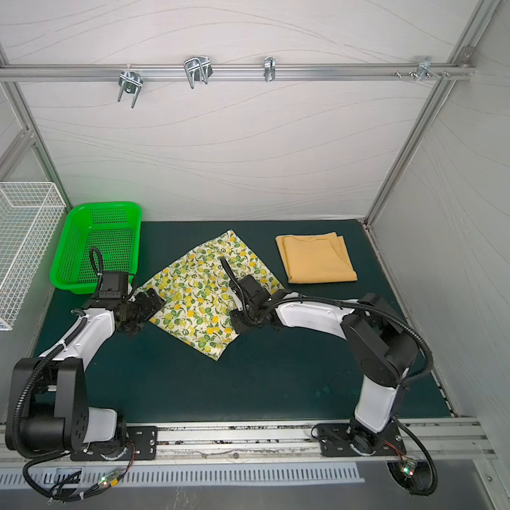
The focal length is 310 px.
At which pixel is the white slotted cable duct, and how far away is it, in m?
(132, 473), 0.715 m
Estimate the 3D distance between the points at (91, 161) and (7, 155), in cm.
25.3
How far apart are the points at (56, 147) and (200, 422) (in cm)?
93.8
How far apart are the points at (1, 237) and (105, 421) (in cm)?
49.9
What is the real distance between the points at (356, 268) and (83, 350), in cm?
93.4
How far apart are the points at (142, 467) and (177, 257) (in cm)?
62.9
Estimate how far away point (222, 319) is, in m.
0.96
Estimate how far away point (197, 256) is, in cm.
111.3
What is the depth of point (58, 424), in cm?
42.1
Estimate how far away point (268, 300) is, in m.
0.71
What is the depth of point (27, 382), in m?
0.43
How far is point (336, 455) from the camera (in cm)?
73.8
